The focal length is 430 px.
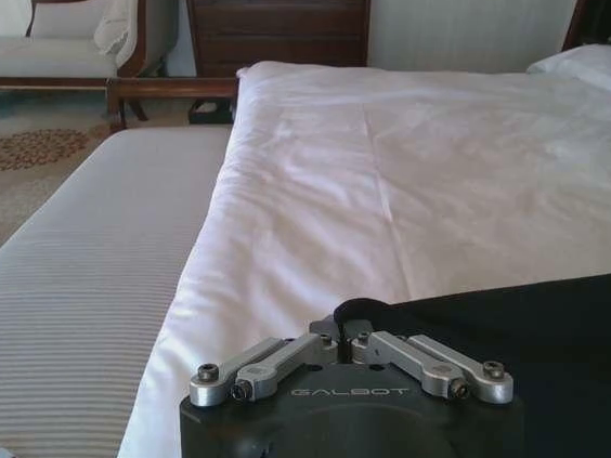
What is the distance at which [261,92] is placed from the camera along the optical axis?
4.063 ft

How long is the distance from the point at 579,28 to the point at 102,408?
3705mm

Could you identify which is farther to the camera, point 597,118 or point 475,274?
point 597,118

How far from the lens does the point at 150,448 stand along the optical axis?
0.38m

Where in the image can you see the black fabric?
(529,323)

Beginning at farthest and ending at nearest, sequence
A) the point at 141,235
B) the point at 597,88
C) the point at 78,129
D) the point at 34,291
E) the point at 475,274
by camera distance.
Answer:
the point at 78,129 → the point at 597,88 → the point at 141,235 → the point at 34,291 → the point at 475,274

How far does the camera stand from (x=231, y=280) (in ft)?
1.84

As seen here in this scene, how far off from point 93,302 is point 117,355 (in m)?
0.14

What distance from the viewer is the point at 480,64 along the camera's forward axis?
10.710 feet

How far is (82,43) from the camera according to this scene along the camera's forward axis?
2.83 meters

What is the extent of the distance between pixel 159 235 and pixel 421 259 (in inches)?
23.84

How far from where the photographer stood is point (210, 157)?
127.3cm

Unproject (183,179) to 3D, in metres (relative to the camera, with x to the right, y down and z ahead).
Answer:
(-0.330, -0.135, 1.162)

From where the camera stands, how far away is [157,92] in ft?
4.85

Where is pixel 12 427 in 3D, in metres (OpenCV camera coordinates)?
(-0.390, 0.264, 0.571)

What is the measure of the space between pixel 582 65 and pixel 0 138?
2.95 metres

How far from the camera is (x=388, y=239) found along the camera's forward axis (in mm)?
616

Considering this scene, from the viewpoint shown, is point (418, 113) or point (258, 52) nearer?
point (418, 113)
